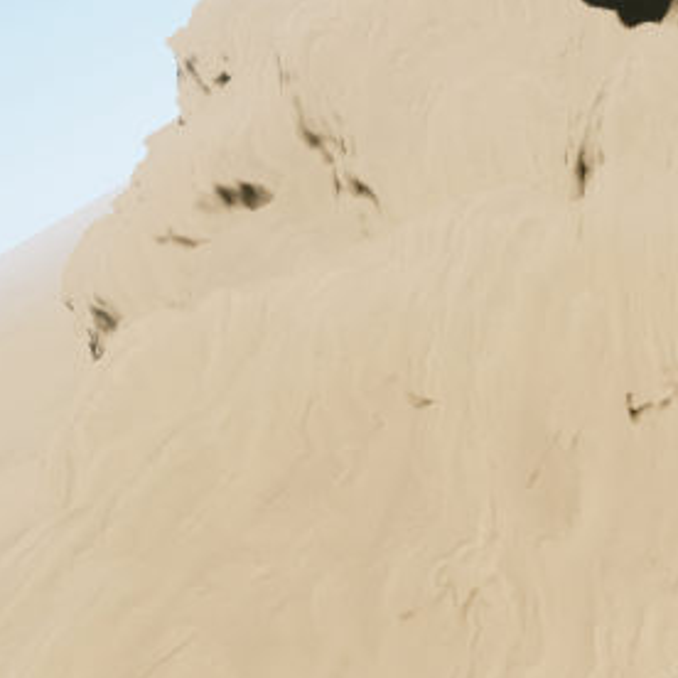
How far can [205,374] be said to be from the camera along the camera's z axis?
34.4 m

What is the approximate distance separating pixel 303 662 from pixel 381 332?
1190 centimetres

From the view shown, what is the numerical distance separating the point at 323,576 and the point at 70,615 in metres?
7.59

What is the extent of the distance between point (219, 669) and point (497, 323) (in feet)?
47.4

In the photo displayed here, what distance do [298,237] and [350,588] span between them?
19903 millimetres

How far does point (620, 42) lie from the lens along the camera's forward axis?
1836 inches

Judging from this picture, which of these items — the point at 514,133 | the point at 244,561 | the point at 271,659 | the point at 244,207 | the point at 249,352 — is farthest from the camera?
the point at 244,207

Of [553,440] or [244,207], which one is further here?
[244,207]

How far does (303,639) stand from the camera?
27426 millimetres

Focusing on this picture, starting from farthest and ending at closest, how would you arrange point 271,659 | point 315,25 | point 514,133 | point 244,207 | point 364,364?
point 244,207 → point 315,25 → point 514,133 → point 364,364 → point 271,659

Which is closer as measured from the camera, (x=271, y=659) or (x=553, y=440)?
(x=271, y=659)

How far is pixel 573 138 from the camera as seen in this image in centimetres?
4044

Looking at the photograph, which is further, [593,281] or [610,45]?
[610,45]

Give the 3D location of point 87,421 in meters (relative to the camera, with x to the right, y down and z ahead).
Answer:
(-9.03, 2.78, 32.83)

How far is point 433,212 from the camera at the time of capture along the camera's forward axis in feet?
118

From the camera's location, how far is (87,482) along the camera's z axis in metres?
32.5

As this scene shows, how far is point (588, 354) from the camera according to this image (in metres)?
29.5

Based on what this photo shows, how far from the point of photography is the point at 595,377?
29.8 meters

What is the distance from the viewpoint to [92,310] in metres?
54.7

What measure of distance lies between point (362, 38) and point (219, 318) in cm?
2153

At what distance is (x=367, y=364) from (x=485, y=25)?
26.7 meters

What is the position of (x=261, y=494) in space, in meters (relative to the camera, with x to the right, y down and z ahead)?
(-2.48, 5.38, 30.44)

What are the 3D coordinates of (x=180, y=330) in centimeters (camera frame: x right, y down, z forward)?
(-624, -60, 3495)
